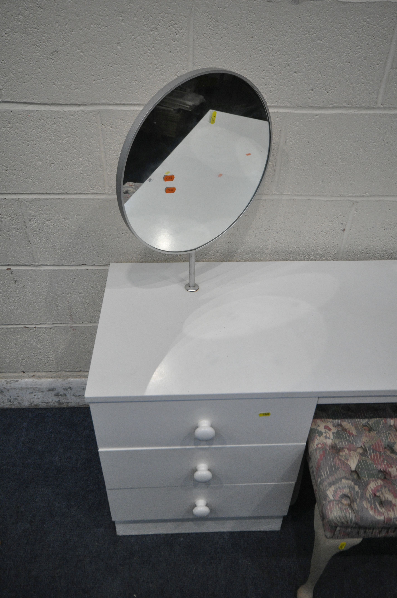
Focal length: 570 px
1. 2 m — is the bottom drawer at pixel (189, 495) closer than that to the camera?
yes
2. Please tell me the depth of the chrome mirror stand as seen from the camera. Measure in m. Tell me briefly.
Close to 1.3 m.
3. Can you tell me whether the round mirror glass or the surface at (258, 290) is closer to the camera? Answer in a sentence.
The round mirror glass is closer to the camera.
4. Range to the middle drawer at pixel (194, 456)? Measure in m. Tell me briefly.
1.2 m, roughly.
